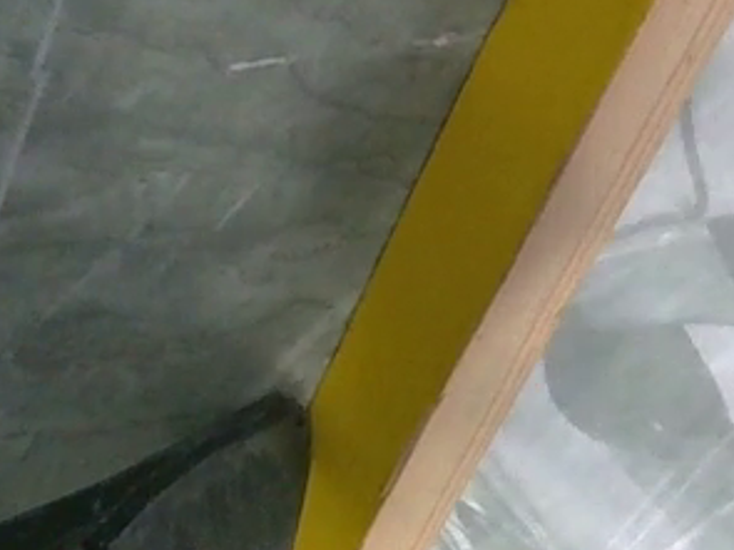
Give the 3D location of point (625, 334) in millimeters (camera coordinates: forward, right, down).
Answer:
(193, 48, 11)

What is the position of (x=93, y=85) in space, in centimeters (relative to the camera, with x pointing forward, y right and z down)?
(11.0, -2.5, -1.8)

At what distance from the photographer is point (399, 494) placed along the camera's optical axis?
14.8 cm

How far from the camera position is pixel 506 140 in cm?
13.0

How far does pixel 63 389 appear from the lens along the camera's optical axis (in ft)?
0.43

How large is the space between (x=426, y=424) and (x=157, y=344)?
0.114 feet

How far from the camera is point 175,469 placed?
119mm

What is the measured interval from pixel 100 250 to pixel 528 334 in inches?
2.10

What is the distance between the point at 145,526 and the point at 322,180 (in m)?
0.05

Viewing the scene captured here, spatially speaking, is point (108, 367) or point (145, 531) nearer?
point (145, 531)

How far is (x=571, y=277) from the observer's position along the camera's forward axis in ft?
0.45

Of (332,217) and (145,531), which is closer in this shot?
(145,531)

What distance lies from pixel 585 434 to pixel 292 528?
0.256 ft

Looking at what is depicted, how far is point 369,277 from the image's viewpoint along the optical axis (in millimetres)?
147

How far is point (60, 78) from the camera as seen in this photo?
0.11 meters

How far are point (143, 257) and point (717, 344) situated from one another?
0.437 feet

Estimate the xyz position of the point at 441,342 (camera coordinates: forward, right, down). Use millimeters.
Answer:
(139, 10, 9)

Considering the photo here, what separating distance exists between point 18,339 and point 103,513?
1.08 inches

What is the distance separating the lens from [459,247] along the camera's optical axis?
0.446 ft

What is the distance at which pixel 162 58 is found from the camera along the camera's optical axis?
112mm
